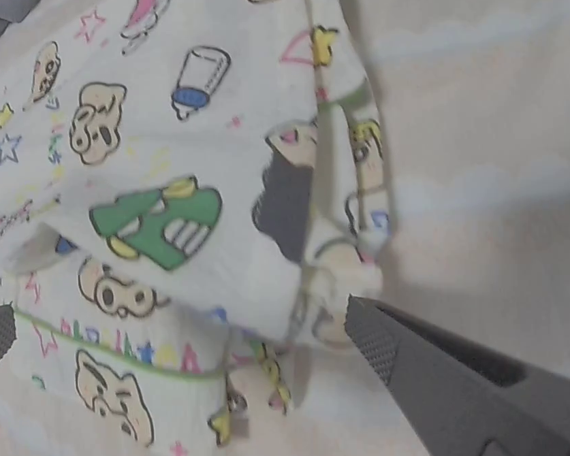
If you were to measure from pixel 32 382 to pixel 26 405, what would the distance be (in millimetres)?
23

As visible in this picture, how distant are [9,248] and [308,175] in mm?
149

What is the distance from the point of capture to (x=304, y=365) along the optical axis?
145 millimetres

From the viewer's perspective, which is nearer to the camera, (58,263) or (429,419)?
(429,419)

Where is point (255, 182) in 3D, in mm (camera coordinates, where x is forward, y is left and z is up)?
(134, 11, 17)

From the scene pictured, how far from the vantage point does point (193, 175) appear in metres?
0.141

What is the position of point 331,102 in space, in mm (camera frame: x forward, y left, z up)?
(143, -21, 50)

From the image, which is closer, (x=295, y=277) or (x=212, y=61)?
(x=295, y=277)

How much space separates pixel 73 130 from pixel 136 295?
10.6cm

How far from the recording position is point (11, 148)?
0.596ft

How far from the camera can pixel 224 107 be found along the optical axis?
0.146 meters

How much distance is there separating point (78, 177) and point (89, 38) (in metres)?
0.090

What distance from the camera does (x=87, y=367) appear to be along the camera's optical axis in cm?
14.6

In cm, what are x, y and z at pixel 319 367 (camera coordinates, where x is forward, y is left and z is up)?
(14.3, -1.5, -5.4)

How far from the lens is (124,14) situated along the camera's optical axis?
0.158 m

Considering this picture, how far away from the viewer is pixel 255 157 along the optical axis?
5.39 inches

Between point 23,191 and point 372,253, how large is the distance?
0.194 metres

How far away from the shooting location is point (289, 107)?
0.139 m

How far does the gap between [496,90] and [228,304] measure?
0.142 meters

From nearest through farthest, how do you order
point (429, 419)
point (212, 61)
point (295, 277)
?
1. point (429, 419)
2. point (295, 277)
3. point (212, 61)

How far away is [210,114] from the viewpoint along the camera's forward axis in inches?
5.83

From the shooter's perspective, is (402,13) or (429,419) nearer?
(429,419)

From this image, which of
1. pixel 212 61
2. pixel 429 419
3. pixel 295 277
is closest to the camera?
pixel 429 419
